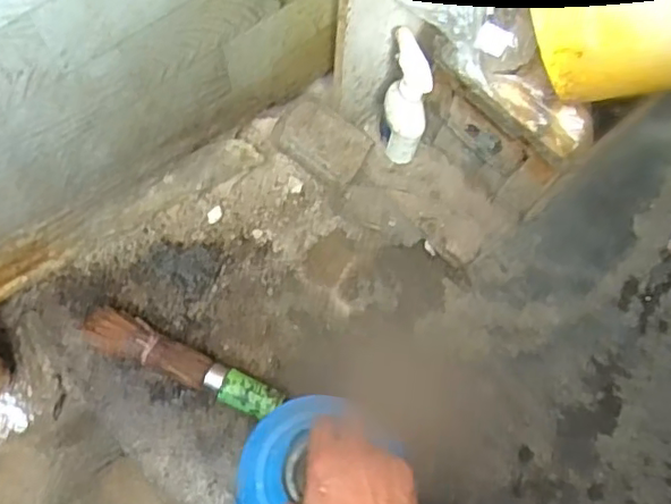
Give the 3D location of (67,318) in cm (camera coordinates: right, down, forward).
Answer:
(-39.3, 9.7, 98.4)

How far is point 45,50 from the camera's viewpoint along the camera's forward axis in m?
0.66

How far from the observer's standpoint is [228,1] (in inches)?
31.05

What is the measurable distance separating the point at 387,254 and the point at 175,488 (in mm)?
453

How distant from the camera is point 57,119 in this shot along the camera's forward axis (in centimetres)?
73.1

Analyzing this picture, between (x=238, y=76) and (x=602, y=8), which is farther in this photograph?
(x=238, y=76)

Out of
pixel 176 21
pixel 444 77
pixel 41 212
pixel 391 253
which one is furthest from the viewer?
pixel 391 253

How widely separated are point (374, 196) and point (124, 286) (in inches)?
16.08

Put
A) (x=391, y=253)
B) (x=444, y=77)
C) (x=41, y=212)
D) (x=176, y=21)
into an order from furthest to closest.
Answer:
(x=391, y=253) > (x=444, y=77) > (x=41, y=212) > (x=176, y=21)

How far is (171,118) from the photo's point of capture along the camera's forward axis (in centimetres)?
86.7

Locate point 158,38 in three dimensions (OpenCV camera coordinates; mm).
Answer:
(-199, -240, 753)

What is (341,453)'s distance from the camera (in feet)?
1.72

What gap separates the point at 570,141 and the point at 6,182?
0.75 m

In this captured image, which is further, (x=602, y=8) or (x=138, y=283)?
(x=138, y=283)

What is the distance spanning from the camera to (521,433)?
3.097ft

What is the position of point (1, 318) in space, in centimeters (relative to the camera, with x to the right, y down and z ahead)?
(-50.7, 10.1, 101.8)

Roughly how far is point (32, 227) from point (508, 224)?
0.70 meters

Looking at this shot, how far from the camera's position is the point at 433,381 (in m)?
0.97

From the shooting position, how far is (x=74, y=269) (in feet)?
3.25

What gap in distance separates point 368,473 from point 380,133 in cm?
68.9

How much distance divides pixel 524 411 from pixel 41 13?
30.80 inches

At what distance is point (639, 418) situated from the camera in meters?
0.97

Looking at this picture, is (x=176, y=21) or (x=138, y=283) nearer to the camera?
(x=176, y=21)
